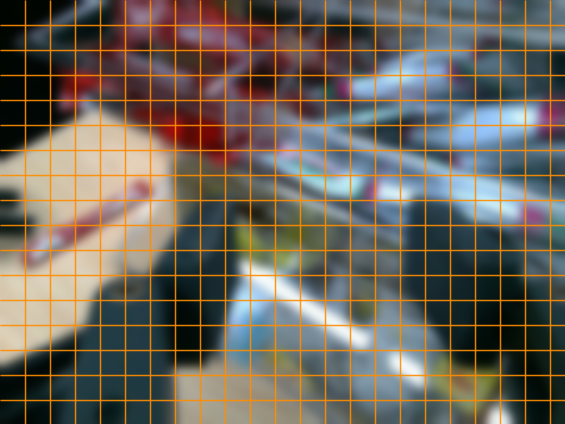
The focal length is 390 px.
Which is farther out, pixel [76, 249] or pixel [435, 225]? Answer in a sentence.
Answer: Pixel [76, 249] lies farther out.
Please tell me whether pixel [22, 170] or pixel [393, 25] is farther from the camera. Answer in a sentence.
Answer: My answer is pixel [22, 170].
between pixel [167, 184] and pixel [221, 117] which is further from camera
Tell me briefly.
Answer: Pixel [167, 184].
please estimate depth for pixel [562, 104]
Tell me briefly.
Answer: Roughly 12.6 cm.
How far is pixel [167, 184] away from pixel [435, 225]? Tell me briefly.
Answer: Somewhere around 25.0 cm.
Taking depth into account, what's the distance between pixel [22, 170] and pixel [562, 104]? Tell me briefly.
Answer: Around 61.2 cm, point to point.
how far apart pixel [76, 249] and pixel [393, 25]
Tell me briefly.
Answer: Roughly 38.6 cm.
